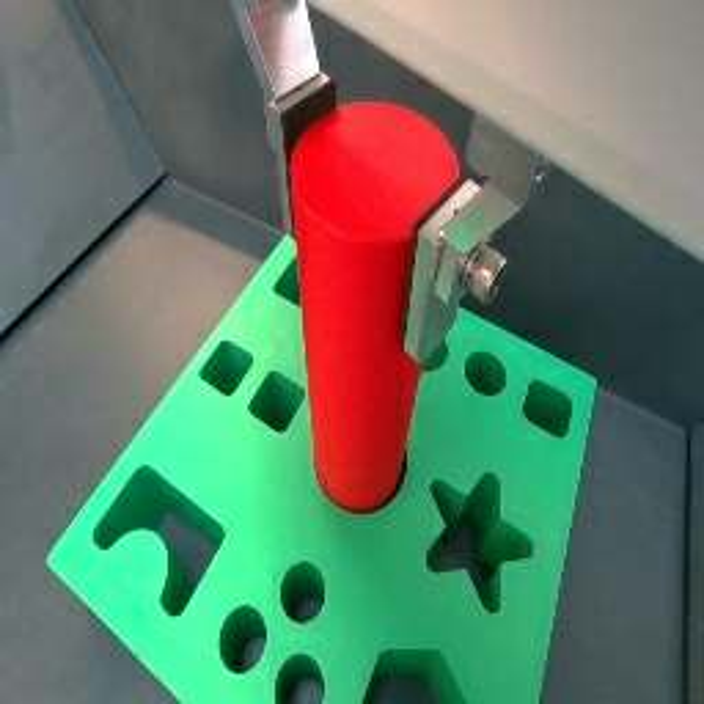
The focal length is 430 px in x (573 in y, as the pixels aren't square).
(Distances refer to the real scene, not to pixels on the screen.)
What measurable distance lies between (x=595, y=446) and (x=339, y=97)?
0.274 meters

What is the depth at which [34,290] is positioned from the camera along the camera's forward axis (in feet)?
1.186

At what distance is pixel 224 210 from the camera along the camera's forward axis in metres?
0.426

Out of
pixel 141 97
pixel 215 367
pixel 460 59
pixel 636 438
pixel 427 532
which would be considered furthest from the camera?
pixel 141 97

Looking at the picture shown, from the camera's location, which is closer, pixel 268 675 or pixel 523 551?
pixel 268 675

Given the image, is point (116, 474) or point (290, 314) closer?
point (116, 474)

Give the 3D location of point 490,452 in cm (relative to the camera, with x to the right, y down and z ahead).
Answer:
(8.4, 4.3, 24.5)

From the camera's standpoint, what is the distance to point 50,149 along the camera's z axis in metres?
0.383

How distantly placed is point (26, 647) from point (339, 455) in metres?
0.204

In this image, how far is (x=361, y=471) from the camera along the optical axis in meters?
0.204

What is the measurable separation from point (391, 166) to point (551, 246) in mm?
217

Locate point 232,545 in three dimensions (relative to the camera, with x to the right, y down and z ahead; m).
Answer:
(-0.057, 0.075, 0.219)

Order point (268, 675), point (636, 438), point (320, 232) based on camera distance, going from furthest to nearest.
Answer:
point (636, 438), point (268, 675), point (320, 232)

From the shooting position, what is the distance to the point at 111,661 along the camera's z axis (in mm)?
238

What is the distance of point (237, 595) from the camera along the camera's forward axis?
8.17 inches

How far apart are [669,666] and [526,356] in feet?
0.491

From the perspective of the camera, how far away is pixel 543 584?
0.210 m

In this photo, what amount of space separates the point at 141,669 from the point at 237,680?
0.083 m

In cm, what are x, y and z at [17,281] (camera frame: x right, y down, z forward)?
(-27.2, -4.4, 35.5)

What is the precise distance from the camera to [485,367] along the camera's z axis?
0.941 feet

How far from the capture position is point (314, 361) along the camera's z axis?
169 mm

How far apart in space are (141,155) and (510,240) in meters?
0.360

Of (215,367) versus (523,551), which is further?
(215,367)
